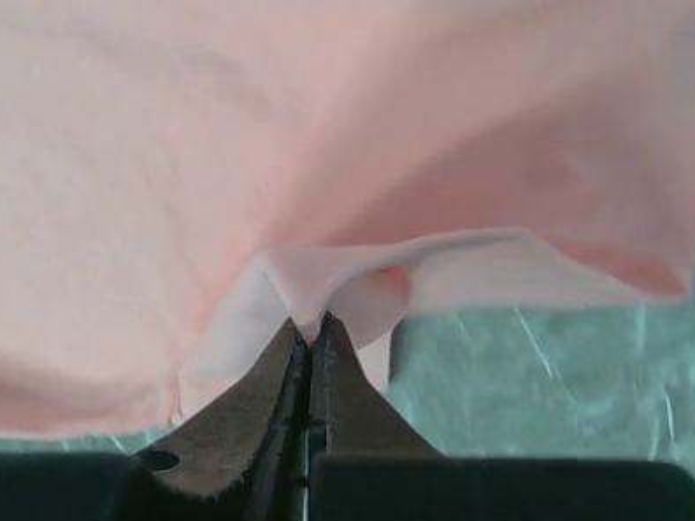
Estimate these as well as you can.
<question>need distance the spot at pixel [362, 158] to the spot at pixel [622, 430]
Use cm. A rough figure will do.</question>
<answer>15cm</answer>
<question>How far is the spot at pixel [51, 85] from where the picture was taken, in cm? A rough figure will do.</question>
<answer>27cm</answer>
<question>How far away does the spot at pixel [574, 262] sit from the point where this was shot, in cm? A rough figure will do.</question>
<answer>24cm</answer>
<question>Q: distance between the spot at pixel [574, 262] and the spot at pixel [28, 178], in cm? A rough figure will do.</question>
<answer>22cm</answer>
